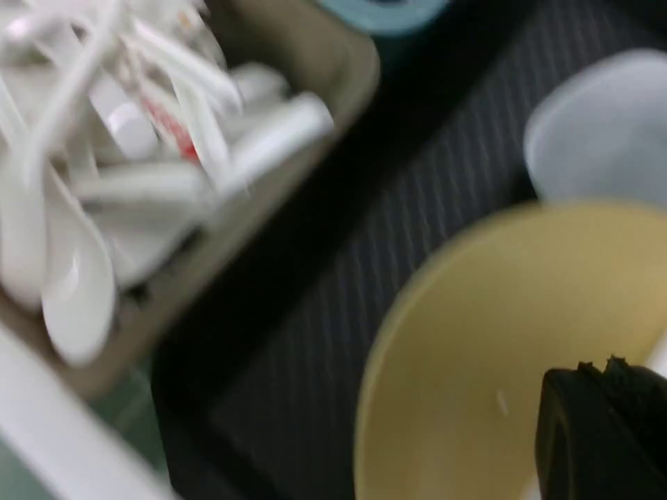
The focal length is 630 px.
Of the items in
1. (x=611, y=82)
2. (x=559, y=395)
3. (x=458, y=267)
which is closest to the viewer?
(x=559, y=395)

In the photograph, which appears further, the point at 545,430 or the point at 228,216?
the point at 228,216

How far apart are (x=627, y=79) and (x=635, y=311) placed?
148 millimetres

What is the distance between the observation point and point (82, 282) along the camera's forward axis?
0.295 m

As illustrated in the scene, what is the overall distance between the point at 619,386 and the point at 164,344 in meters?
0.285

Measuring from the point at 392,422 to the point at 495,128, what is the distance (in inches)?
8.28

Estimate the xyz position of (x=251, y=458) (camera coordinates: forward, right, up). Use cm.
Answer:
(33.6, -4.3, -11.2)

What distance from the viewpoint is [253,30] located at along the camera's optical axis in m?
0.367

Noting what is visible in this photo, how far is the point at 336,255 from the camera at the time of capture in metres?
0.372

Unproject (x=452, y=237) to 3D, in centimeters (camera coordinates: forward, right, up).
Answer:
(37.3, 7.1, 0.7)

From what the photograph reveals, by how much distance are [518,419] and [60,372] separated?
8.64 inches

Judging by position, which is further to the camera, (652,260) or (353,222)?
(353,222)

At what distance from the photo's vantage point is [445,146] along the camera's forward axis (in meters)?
0.392

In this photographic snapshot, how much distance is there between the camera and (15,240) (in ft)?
0.982

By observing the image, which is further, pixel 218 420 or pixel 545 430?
pixel 218 420

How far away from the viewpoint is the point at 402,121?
0.397m

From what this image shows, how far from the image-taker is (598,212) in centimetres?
29.3

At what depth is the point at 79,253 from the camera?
30.2cm

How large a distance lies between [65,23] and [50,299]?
145 millimetres

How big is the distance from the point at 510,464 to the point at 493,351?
58 millimetres

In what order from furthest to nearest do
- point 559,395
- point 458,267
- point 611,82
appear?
point 611,82, point 458,267, point 559,395

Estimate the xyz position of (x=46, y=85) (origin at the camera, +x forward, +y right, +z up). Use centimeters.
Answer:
(33.0, -14.6, 8.4)

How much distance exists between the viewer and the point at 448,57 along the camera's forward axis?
1.344 ft
